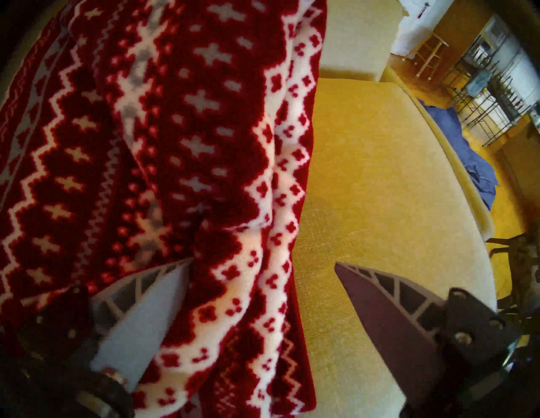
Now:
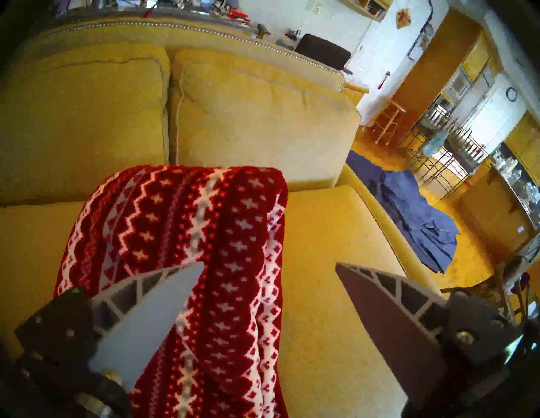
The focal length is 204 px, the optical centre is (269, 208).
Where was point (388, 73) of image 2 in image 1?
[427, 4]
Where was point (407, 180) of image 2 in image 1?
[451, 119]
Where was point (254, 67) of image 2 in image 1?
out of view
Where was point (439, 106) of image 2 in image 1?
[480, 47]
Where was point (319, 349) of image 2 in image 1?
[360, 256]
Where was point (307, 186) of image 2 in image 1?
[343, 77]
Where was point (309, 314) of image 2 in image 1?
[346, 208]
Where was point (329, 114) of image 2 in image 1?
out of view
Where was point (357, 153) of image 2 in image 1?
hidden
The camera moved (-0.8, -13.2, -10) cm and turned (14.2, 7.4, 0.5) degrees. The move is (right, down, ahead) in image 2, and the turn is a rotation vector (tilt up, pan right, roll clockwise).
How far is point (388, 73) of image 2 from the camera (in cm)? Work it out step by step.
Match in image 1: (427, 4)
Lens distortion: too large to triangulate
Depth ≈ 253.8 cm
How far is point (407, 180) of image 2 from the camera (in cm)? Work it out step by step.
Match in image 1: (451, 119)
Lens distortion: too large to triangulate
Depth ≈ 250.2 cm
